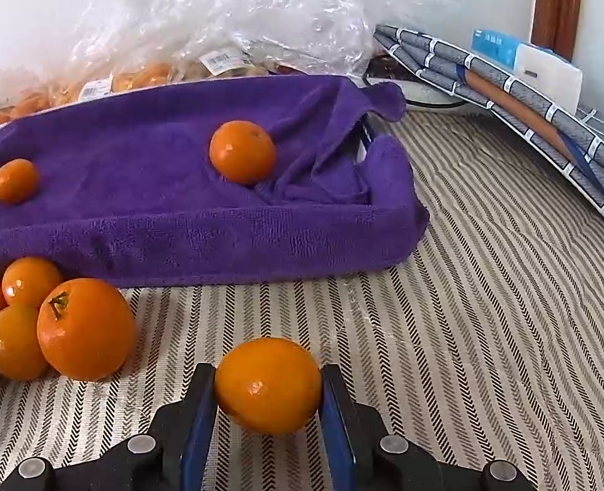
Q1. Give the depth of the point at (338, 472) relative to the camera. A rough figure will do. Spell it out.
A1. Seven centimetres.

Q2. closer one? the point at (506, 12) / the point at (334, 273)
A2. The point at (334, 273).

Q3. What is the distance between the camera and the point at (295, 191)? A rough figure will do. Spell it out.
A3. Twenty-one centimetres.

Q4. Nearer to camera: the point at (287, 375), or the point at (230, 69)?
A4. The point at (287, 375).

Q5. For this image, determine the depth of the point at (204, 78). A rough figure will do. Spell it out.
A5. Thirty-five centimetres.

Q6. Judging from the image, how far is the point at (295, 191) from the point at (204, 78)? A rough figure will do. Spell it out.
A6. Twenty-two centimetres.

